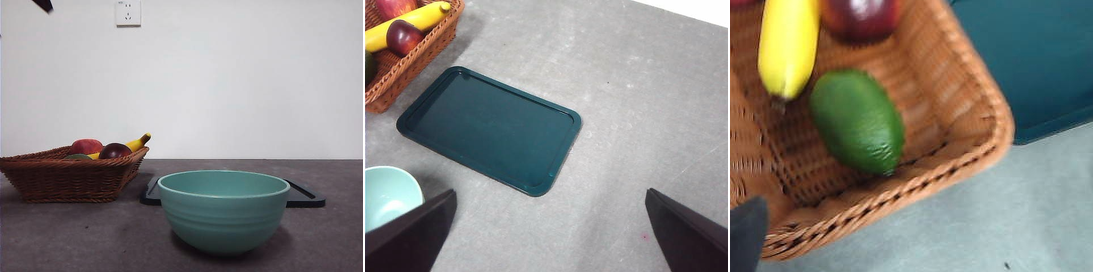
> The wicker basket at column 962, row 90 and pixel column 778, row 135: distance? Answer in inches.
It's about 5.6 inches.
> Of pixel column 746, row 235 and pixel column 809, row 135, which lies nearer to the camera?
Pixel column 746, row 235 is nearer the lens.
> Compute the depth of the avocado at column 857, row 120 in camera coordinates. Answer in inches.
Around 12.2 inches.
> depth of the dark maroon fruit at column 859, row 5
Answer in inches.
13.3 inches or so.
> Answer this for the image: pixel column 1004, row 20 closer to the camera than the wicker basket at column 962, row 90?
no
